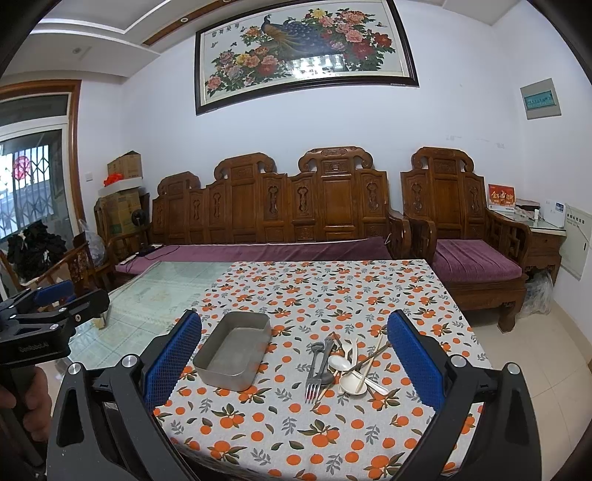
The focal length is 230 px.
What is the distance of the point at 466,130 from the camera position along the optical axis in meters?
1.160

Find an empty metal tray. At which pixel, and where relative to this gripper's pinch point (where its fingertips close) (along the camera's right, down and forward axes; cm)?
[234,352], offset (-14.3, 20.5, 35.8)

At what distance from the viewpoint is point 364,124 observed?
1378mm

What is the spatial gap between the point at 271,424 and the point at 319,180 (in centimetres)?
148.2

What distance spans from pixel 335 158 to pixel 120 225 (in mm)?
1950

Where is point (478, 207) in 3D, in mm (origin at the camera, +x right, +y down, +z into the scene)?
(1331, -305, 1237)

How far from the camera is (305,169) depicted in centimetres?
155.9

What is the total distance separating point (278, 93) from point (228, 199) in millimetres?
925

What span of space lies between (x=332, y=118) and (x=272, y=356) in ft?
5.062

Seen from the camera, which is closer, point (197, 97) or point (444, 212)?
point (444, 212)

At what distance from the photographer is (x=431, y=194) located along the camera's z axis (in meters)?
1.346

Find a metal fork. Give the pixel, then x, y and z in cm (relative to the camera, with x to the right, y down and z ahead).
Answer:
[315,377], at (4.0, 25.4, 40.1)

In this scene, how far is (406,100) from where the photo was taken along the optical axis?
1.233m

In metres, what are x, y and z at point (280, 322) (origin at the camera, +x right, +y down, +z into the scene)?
(-0.038, 0.196, 0.593)

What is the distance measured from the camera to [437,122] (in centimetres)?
122.1

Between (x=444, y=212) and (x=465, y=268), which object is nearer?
(x=465, y=268)

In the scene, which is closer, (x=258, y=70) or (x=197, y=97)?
(x=258, y=70)

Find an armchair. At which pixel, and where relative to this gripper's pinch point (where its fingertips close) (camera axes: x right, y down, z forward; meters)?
[463,229], offset (1.194, -0.178, 1.164)

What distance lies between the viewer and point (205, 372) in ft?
1.231

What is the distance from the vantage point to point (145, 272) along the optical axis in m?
1.012
